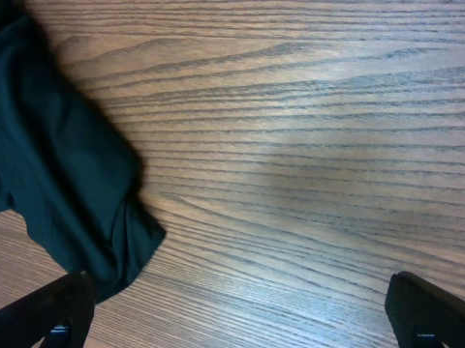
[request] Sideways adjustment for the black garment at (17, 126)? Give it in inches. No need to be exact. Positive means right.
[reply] -6
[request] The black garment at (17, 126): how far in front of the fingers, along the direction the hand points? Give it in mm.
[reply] 149
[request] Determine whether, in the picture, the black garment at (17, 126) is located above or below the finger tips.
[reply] above
